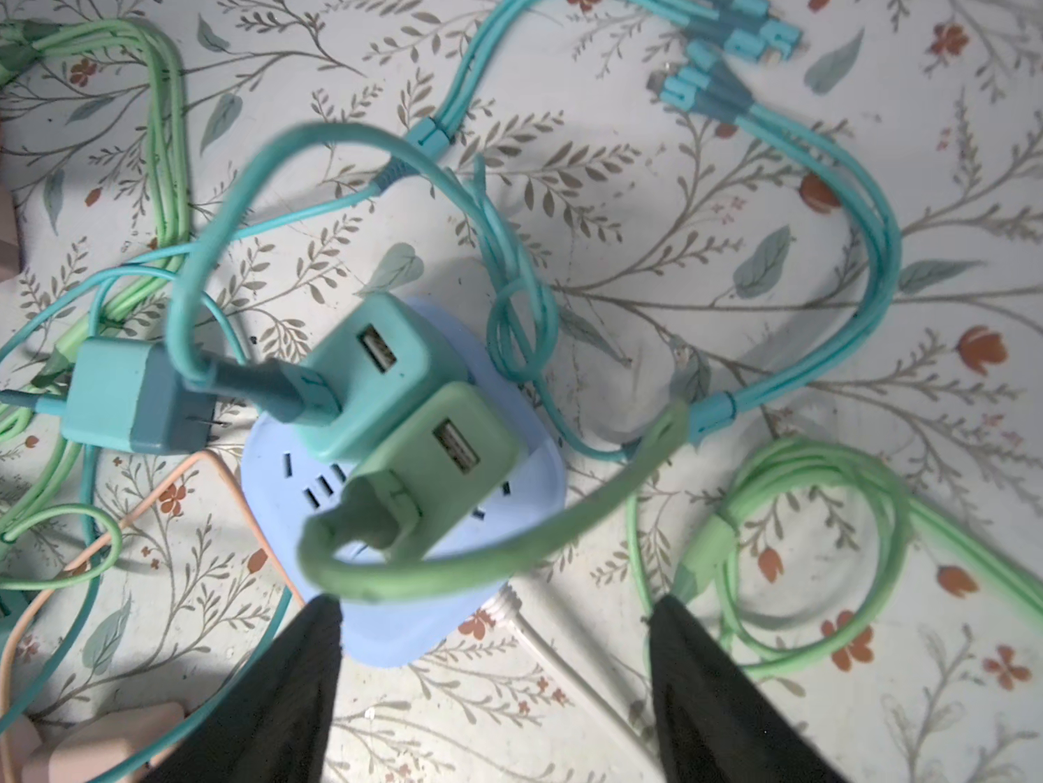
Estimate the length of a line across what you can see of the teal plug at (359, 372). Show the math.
Actual span ~ 2.8 cm
Edge pixels: (330, 334), (399, 423)
Span in the image = sqrt((399 - 330)**2 + (423 - 334)**2) = 113 px
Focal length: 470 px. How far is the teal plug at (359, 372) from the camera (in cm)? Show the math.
Distance from the camera = focal length * actual span / span in the image = 470 * 2.8 / 113 = 11.6 cm
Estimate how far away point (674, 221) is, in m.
0.189
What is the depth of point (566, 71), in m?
0.206
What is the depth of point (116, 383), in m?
0.186
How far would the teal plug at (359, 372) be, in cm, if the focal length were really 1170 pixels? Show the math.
Distance from the camera = focal length * actual span / span in the image = 1170 * 2.8 / 113 = 29.0 cm
